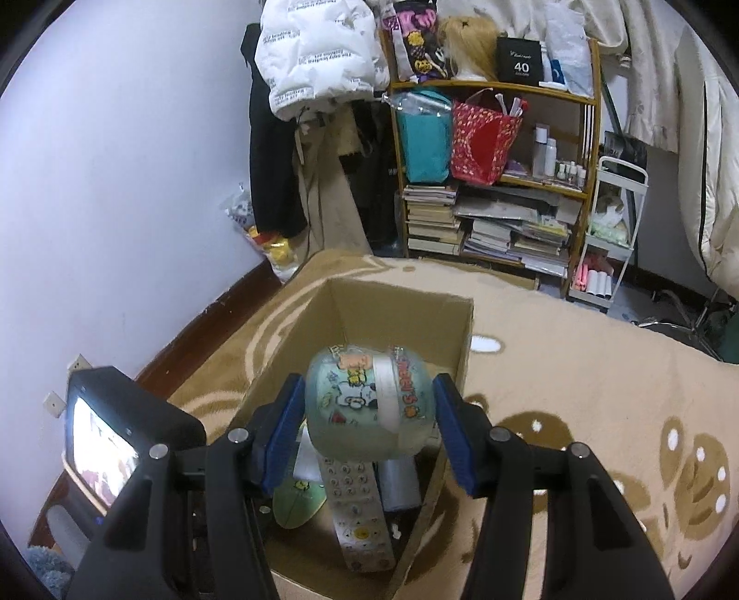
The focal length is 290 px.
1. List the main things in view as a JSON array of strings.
["cardboard box", "tape roll", "remote control", "patterned blanket", "wooden shelf", "white trolley", "red bag", "teal bag", "stacks of books and papers", "blonde wig", "hanging clothes", "wall sockets", "gripper"]
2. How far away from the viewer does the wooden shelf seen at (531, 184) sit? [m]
Estimated at 0.767 metres.
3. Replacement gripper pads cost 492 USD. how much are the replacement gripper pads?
492 USD
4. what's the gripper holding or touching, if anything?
a roll of cartoon-printed tape
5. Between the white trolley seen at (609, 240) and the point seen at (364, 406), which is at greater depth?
The white trolley is the farther one.
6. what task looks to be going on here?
moving a tape roll into or out of a cardboard box
